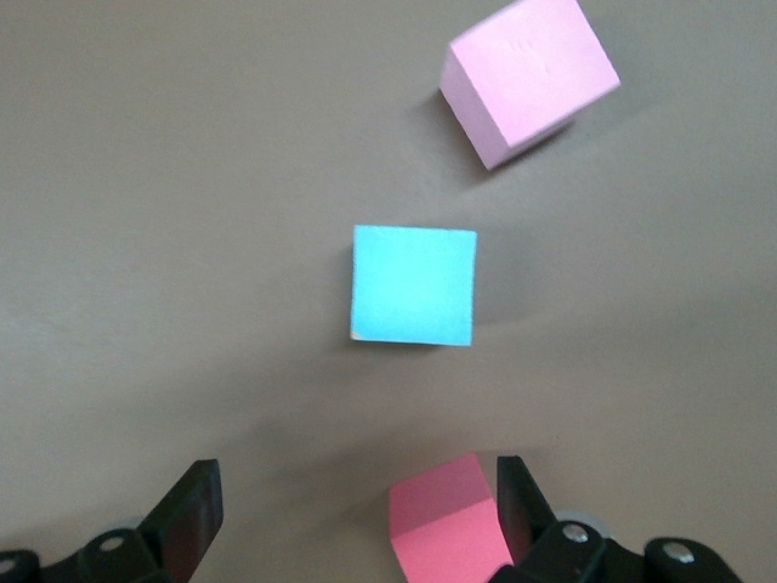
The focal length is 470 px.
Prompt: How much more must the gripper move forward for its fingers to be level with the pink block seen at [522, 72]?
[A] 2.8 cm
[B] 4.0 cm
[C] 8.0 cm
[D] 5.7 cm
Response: C

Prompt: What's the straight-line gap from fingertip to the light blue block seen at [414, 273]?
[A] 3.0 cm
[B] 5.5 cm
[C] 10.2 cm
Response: C

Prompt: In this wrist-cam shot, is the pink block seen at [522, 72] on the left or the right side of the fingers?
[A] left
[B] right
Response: B

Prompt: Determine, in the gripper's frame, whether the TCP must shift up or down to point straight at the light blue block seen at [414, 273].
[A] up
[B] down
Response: A

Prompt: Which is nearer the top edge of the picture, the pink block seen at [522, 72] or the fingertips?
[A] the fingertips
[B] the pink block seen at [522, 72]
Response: B

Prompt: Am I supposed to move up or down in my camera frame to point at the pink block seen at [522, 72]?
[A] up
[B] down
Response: A

